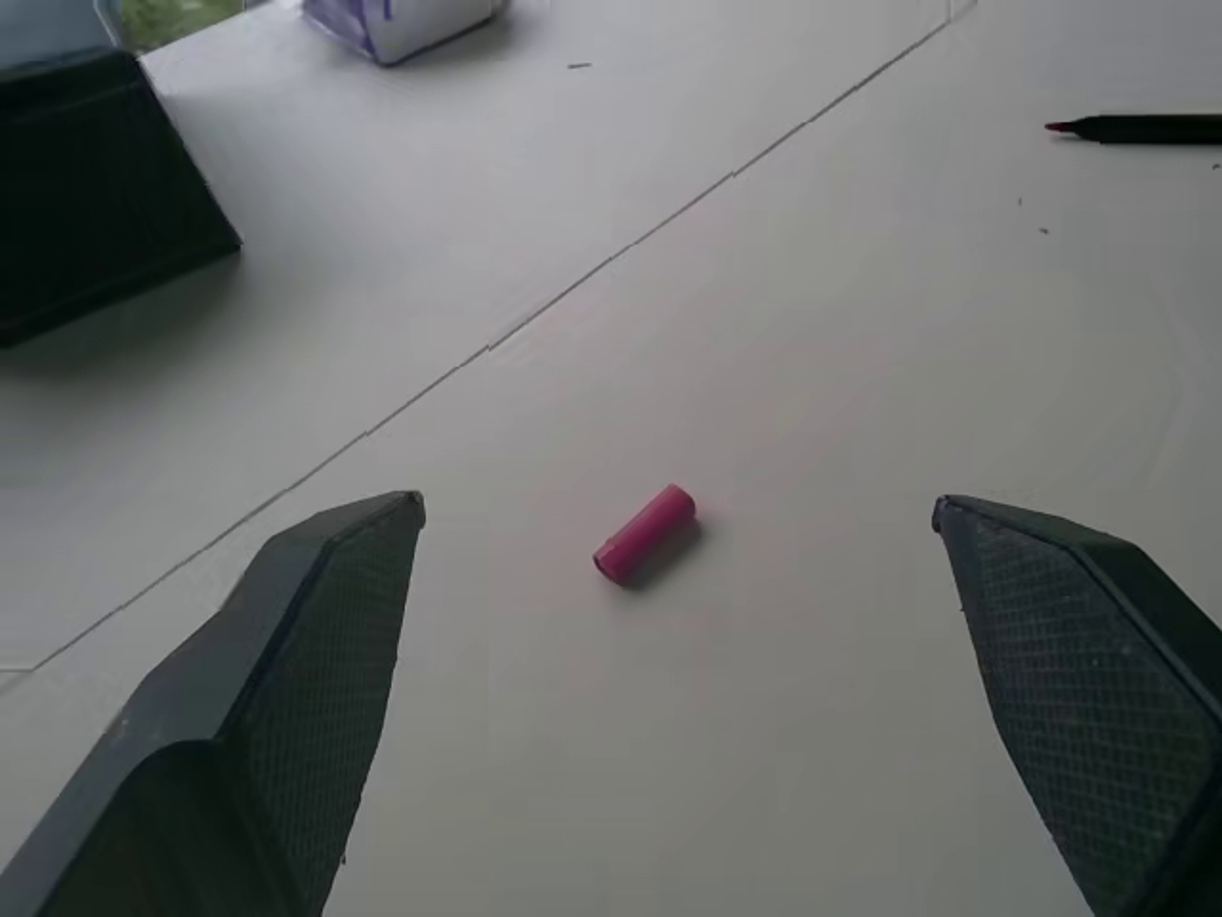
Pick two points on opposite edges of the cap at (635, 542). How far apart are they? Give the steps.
Real span: about 3.4 cm
Edges: (602, 574), (689, 493)
Span in pixels = sqrt((689 - 602)^2 + (574 - 493)^2) = 119 px
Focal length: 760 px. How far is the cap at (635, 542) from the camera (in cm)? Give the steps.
Depth = focal length * real span / span in pixels = 760 * 3.4 / 119 = 21.7 cm
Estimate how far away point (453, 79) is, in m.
0.393
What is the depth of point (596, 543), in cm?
21.7
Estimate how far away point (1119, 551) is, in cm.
7.5
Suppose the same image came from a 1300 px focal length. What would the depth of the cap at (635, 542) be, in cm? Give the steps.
Depth = focal length * real span / span in pixels = 1300 * 3.4 / 119 = 37.1 cm
